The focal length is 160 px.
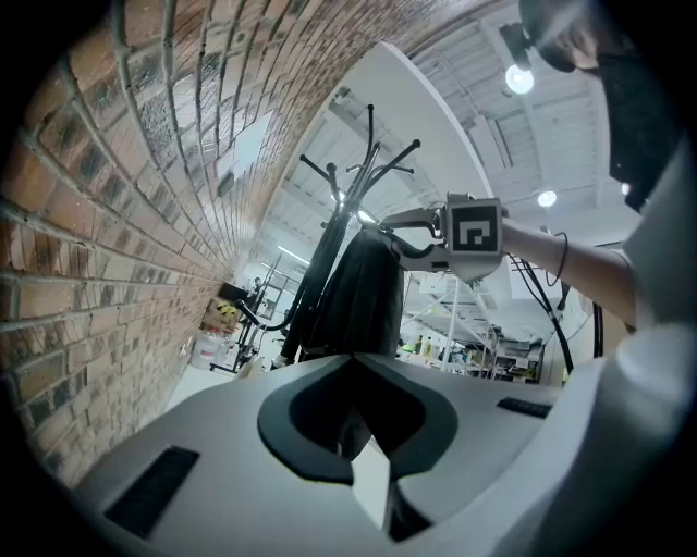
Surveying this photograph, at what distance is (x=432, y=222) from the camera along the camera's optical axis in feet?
0.686

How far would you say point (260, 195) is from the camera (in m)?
1.372

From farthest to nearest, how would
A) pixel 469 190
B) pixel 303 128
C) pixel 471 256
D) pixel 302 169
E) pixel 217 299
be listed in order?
pixel 302 169, pixel 217 299, pixel 469 190, pixel 303 128, pixel 471 256

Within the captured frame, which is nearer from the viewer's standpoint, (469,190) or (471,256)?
(471,256)

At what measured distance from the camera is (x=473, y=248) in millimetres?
140

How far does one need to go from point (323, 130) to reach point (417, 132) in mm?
1046

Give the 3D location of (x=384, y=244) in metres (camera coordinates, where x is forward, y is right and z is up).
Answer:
(0.267, 0.059, 0.056)

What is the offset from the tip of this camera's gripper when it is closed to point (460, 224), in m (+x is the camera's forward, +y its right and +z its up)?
(0.034, 0.104, 0.107)

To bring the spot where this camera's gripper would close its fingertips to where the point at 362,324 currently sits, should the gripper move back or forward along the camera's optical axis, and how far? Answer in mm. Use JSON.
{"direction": "forward", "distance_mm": 115}

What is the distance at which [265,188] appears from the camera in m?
1.370

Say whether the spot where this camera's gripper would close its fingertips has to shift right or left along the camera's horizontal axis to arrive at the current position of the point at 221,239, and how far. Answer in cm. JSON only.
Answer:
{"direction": "left", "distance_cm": 87.9}

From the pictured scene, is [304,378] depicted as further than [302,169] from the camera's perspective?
No

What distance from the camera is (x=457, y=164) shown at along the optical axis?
112.0 centimetres

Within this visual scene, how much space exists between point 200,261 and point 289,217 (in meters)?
2.950

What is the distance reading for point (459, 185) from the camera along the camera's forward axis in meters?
1.303

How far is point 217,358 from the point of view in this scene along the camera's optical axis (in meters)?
1.575

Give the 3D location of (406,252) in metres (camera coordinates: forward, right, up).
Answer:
(0.206, 0.074, 0.032)

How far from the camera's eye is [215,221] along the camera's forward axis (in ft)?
2.132

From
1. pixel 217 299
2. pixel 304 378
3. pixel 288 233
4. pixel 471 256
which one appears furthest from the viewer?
pixel 288 233

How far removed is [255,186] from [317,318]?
46.09 inches

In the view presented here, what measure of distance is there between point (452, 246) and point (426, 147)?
1566 mm

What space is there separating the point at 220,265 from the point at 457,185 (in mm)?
2390

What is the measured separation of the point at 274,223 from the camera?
11.874 feet

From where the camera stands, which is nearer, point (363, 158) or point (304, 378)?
point (304, 378)

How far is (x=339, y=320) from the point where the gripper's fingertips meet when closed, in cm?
14.4

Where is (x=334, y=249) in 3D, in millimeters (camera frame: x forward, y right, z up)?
(374, -34, 65)

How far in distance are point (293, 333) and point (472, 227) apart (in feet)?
1.086
